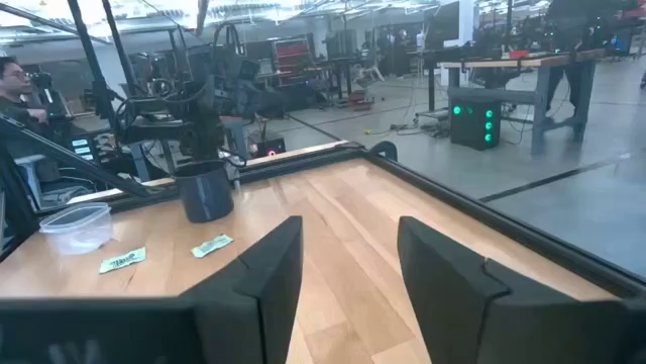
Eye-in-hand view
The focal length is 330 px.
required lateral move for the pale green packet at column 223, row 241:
left
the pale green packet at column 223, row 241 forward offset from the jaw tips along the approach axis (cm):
35.4
